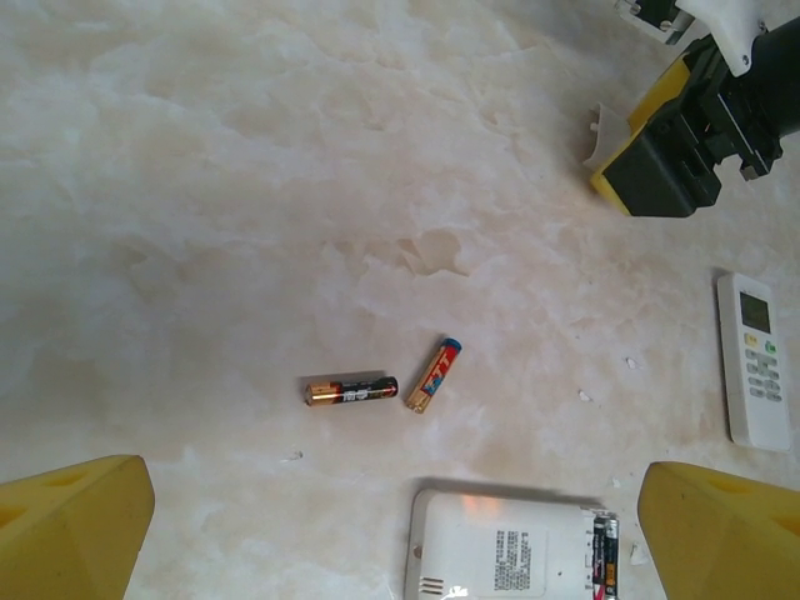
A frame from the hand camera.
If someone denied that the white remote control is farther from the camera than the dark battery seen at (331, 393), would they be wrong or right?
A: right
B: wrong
B
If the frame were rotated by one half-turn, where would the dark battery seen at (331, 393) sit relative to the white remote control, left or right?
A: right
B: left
A
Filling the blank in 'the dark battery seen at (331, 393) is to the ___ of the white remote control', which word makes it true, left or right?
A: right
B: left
B
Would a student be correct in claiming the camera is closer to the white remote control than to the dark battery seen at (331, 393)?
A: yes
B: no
B
